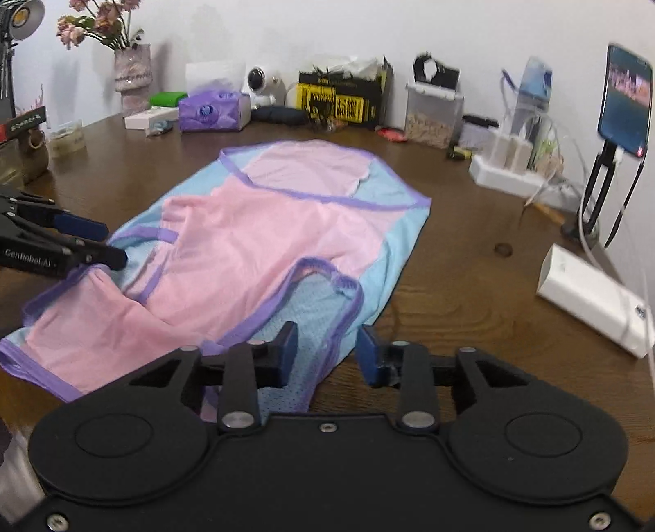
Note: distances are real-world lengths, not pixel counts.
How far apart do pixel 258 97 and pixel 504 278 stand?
69.1 cm

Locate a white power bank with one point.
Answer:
[594, 299]

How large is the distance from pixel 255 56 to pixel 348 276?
2.451 ft

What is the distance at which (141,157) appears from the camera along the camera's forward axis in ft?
1.471

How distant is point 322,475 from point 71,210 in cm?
43.9

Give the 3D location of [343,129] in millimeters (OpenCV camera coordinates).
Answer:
(33, -274, 616)

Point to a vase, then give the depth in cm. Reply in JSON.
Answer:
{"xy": [133, 78], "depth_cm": 69.1}

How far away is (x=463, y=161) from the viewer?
53.1 cm

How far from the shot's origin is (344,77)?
0.571 m

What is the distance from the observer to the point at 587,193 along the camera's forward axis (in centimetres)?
30.7

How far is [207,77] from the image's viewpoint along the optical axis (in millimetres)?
520

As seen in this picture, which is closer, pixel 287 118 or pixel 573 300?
pixel 573 300

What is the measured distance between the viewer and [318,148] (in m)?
0.483

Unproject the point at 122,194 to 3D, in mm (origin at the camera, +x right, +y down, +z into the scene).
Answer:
(-274, -84, 337)

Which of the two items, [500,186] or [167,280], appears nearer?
[167,280]

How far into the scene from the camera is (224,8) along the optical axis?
0.615 meters

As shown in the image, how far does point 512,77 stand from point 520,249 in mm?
467

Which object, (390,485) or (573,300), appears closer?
(390,485)

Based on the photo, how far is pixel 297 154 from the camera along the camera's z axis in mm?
451
